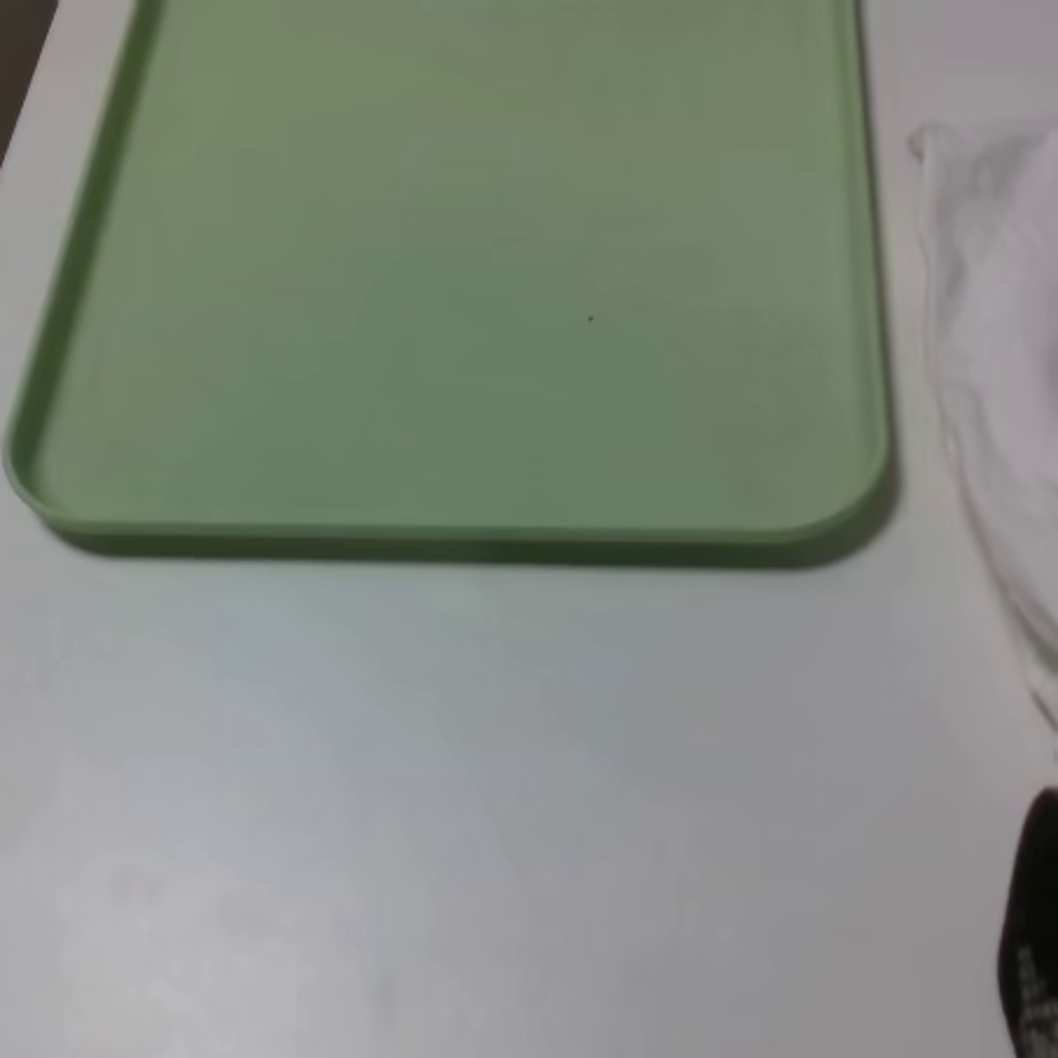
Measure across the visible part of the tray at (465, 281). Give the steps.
True size: about 25.5 cm
Edges: (57, 282), (876, 282)
Size in pixels = 876 - 57 = 819 px
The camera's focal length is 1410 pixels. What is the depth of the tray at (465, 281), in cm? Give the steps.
Distance = focal length * true size / size in pixels = 1410 * 25.5 / 819 = 43.9 cm
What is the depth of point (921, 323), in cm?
40.6
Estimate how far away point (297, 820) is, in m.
0.361
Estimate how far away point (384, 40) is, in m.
0.504
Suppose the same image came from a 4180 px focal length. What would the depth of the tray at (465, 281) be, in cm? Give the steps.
Distance = focal length * true size / size in pixels = 4180 * 25.5 / 819 = 130.1 cm
